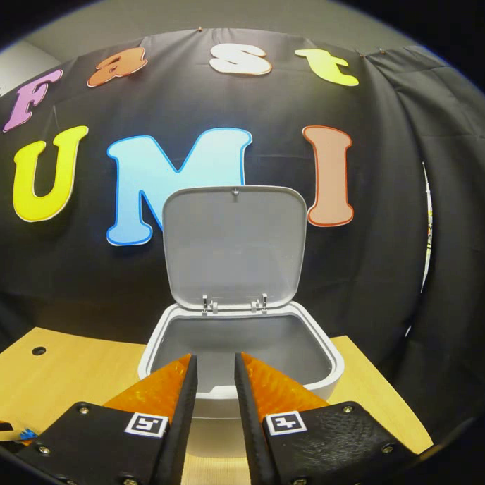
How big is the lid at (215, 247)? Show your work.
Actual size ≈ 18.9 cm
Edge pixels: (164, 247), (304, 247)
Apparent size = 304 - 164 = 140 px
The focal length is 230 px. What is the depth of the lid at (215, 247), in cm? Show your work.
Depth = focal length · actual size / apparent size = 230 · 18.9 / 140 = 31.1 cm
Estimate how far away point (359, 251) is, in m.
0.531
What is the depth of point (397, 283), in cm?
51.4
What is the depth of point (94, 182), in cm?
47.4
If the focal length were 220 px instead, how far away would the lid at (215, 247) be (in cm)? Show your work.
Depth = focal length · actual size / apparent size = 220 · 18.9 / 140 = 29.7 cm
